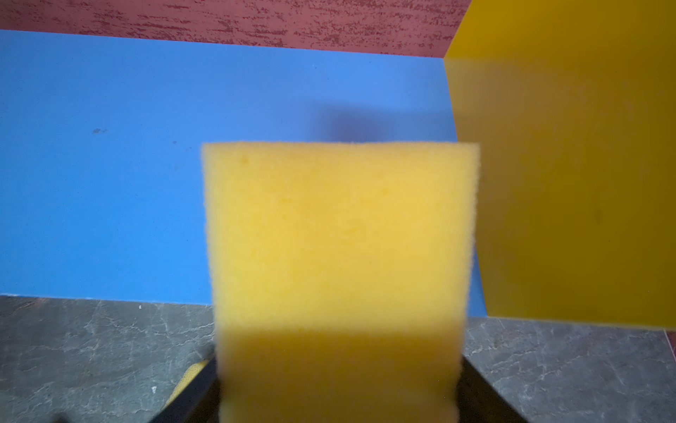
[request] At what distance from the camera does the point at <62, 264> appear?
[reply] Roughly 14.2 centimeters
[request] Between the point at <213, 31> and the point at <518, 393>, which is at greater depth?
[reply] The point at <213, 31>
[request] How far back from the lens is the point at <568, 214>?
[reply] Roughly 9.6 centimeters
